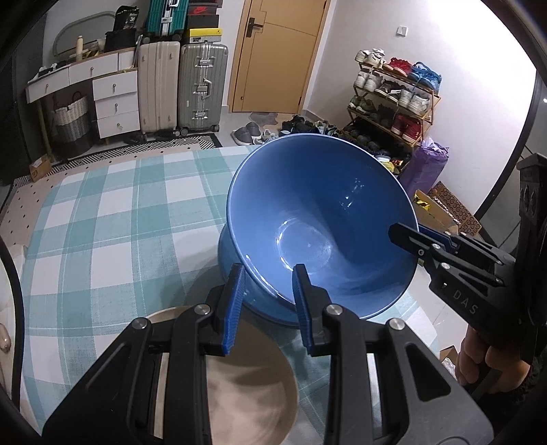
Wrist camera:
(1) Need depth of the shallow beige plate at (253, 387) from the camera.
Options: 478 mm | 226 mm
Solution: 226 mm
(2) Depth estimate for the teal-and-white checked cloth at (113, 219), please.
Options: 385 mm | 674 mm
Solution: 385 mm
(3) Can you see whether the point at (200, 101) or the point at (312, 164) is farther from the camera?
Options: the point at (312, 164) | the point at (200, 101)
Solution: the point at (200, 101)
